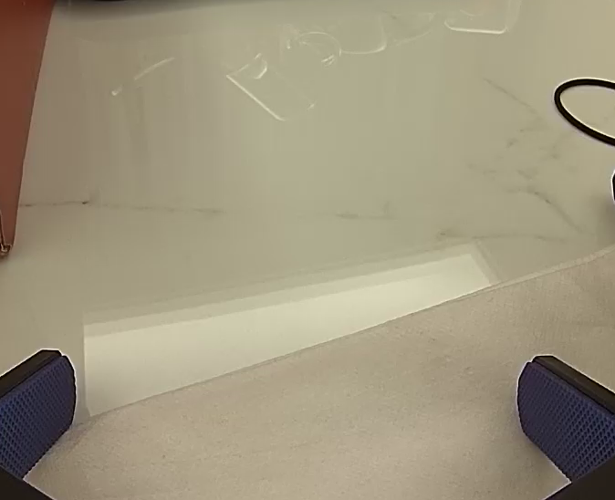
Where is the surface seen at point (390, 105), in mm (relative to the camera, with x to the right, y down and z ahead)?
(31, -54, 251)

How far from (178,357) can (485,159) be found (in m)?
0.127

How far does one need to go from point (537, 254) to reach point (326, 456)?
0.092 metres

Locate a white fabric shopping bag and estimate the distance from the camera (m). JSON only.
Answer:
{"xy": [391, 390], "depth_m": 0.155}

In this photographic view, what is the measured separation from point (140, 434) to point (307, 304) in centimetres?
5.6

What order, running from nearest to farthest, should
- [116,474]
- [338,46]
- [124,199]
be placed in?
[116,474] → [124,199] → [338,46]

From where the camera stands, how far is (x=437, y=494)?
135mm

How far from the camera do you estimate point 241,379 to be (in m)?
0.157

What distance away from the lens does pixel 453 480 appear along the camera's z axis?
0.451 feet

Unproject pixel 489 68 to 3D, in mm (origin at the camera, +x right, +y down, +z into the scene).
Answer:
(79, -77, 278)

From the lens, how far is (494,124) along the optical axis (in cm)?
24.5

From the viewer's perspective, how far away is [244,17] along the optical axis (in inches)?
12.05

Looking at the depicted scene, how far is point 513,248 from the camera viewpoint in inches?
7.67

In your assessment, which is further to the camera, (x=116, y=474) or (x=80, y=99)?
(x=80, y=99)

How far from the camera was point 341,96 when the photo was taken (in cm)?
25.5

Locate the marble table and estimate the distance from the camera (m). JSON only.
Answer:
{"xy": [346, 79], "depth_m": 0.264}

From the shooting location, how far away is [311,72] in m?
0.269

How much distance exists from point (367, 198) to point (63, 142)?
4.25 inches

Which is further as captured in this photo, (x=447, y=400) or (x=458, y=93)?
(x=458, y=93)
